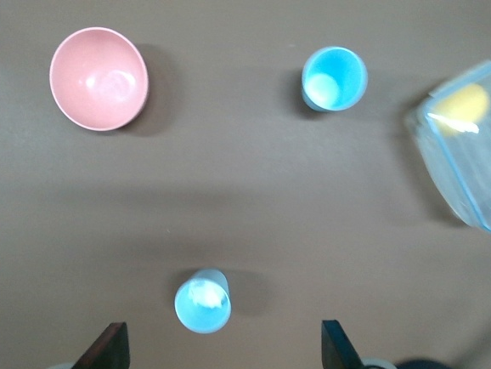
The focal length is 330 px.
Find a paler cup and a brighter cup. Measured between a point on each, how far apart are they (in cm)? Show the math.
Paler cup: pixel (203, 302), depth ≈ 50.3 cm
Brighter cup: pixel (334, 77), depth ≈ 47.4 cm
Gap across the image ≈ 38.5 cm
Depth gap = 50.3 − 47.4 = 2.9 cm
Total distance = √(gap across the image² + depth gap²) = √(38.5² + 2.9²) = 38.6 cm
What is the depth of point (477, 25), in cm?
46.7
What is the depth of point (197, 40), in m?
0.482
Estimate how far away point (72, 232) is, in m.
0.528
